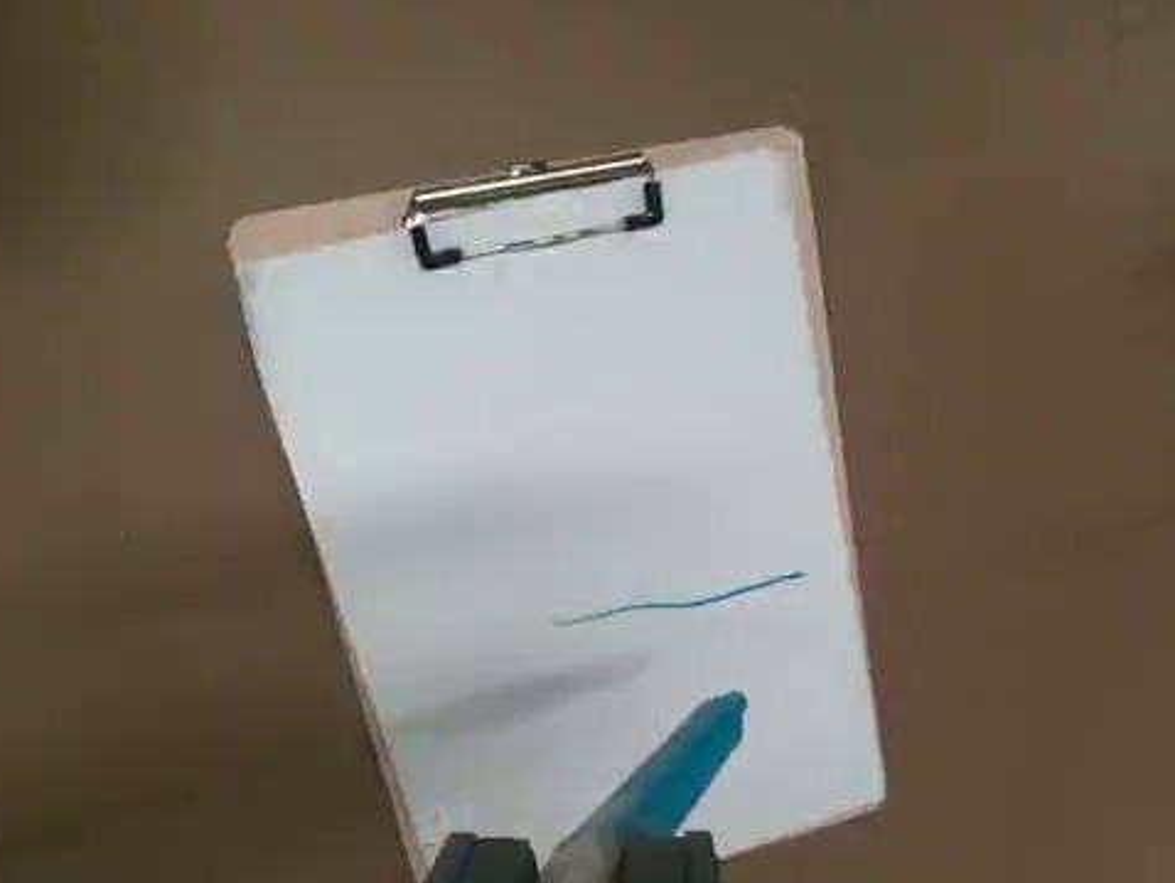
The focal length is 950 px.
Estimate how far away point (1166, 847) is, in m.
0.520
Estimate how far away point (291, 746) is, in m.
0.385
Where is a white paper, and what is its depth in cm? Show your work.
Location: (534, 473)
Opposite edges: (321, 554), (844, 478)
Size in the image = sqrt((844 - 321)**2 + (554 - 478)**2) = 528 px
Real size ~ 22.1 cm
Distance from the camera = focal length * real size / size in the image = 950 * 22.1 / 528 = 39.8 cm
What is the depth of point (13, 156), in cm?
31.5
